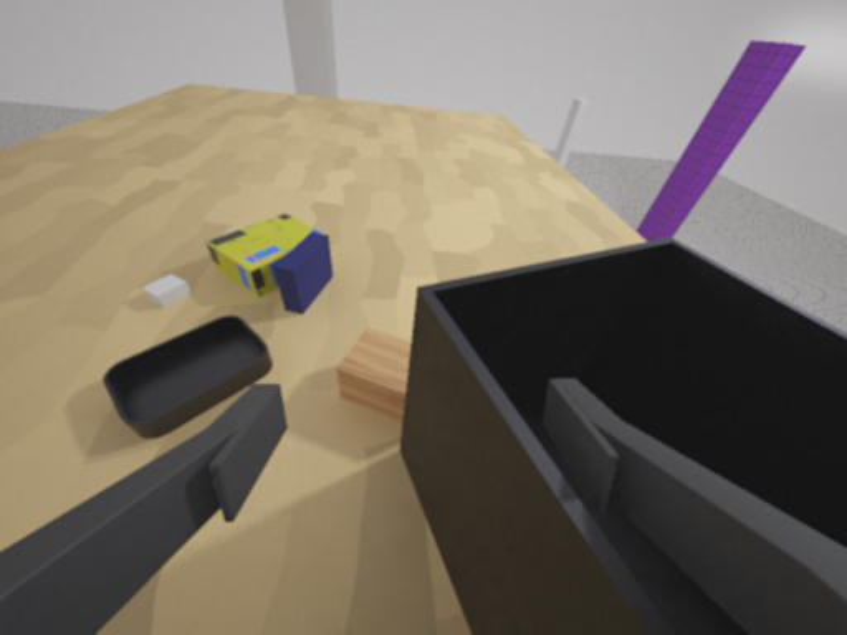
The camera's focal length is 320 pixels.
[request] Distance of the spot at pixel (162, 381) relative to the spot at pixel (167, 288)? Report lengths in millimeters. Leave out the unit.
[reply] 108
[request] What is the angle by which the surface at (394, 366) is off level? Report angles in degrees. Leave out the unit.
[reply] 0
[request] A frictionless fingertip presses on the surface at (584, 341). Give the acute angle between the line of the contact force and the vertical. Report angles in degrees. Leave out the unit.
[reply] 90
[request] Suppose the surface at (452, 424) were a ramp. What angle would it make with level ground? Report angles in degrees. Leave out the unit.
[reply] 90
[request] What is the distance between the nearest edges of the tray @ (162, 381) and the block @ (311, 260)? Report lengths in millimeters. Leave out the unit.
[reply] 42
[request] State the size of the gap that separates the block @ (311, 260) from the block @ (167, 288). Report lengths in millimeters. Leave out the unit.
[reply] 100
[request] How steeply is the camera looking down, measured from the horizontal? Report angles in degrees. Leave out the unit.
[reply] 43
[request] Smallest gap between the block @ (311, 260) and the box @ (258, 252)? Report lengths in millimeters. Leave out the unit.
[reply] 8
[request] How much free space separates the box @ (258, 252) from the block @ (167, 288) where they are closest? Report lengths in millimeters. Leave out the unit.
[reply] 39
